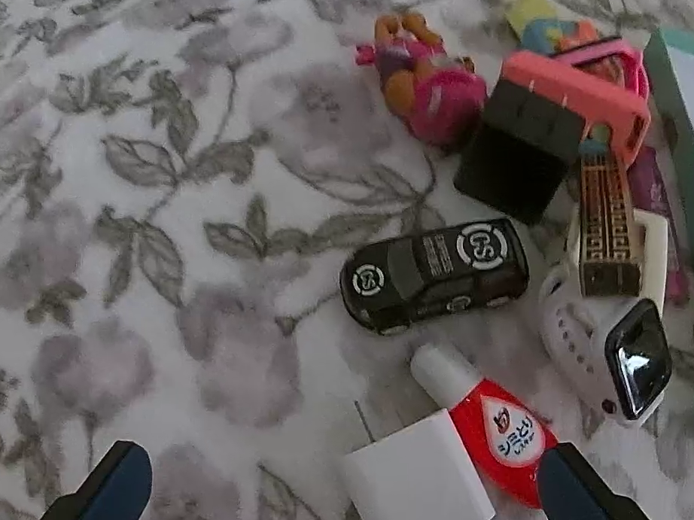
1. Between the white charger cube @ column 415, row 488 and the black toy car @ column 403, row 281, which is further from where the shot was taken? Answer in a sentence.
Out of the black toy car @ column 403, row 281 and the white charger cube @ column 415, row 488, the one further from the camera is the black toy car.
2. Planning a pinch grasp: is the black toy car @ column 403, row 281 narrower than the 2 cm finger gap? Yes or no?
no
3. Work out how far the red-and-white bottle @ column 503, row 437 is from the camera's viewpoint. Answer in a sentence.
The red-and-white bottle @ column 503, row 437 has a depth from the camera of 15.2 cm.
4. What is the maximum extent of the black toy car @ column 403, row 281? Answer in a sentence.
The length of the black toy car @ column 403, row 281 is about 7.1 cm.
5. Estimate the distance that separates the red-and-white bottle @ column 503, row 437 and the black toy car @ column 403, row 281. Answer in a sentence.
The distance of the red-and-white bottle @ column 503, row 437 from the black toy car @ column 403, row 281 is about 6.7 cm.
